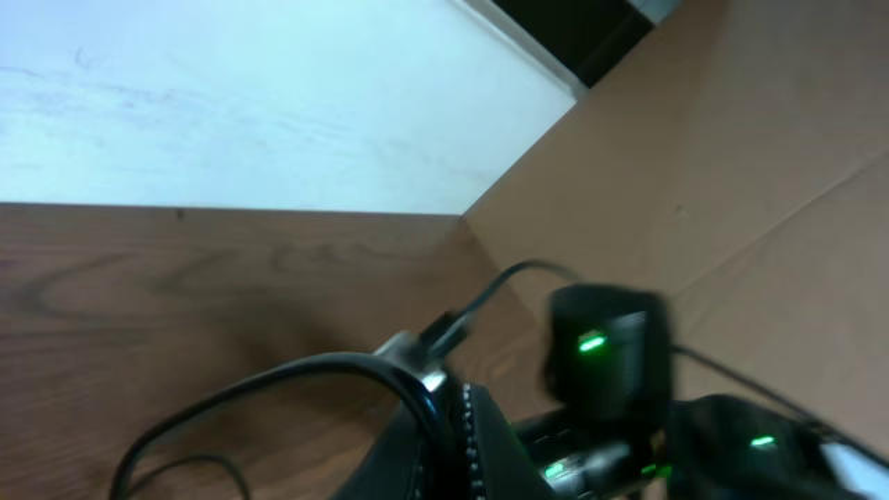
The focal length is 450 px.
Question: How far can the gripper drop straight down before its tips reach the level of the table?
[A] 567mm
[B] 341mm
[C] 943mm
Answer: B

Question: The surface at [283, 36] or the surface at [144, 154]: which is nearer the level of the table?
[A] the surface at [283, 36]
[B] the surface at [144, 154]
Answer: B

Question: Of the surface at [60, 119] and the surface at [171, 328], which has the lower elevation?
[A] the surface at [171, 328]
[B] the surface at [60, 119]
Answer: A

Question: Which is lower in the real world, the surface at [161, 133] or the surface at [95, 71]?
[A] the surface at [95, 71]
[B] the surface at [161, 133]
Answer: B

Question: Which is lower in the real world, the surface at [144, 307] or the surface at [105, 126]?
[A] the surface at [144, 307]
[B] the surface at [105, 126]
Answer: A

